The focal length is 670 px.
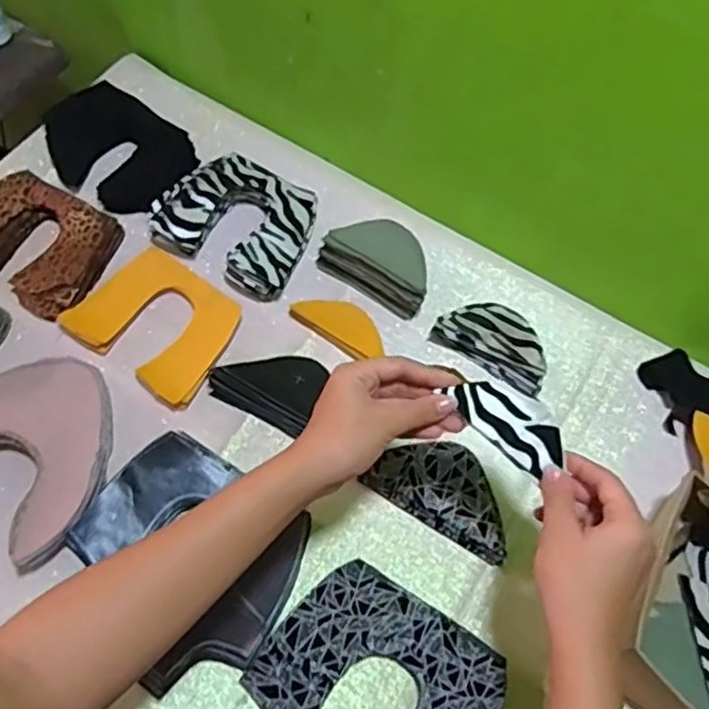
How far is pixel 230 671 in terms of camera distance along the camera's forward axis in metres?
0.552

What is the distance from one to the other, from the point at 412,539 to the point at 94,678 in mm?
326

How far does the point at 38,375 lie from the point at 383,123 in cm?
43.8

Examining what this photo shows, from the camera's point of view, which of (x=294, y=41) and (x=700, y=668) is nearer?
(x=700, y=668)

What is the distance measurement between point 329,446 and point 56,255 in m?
0.422

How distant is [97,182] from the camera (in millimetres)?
768

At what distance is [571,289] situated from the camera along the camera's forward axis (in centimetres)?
74.8

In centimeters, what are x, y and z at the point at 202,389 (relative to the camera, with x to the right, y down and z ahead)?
(-15.3, 3.6, 66.0)

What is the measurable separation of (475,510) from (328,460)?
232 mm

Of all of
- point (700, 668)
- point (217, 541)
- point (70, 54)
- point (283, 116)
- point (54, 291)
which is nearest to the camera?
point (217, 541)

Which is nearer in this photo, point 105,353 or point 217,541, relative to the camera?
point 217,541

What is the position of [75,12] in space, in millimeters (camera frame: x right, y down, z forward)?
(-381, -464, 895)

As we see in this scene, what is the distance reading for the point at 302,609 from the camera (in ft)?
1.812

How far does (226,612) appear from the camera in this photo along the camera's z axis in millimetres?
549

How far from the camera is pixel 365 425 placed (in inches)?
17.51

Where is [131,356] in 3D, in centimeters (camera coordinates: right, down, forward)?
(-23.1, 0.3, 67.8)

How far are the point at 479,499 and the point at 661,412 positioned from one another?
22.1cm

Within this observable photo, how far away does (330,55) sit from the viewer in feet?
2.278

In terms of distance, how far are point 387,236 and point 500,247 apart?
0.157 m

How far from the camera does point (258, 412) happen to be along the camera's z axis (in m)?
0.659

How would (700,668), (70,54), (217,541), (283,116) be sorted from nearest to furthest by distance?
1. (217,541)
2. (700,668)
3. (283,116)
4. (70,54)

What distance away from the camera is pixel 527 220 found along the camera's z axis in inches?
28.88

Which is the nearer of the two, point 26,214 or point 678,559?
point 678,559
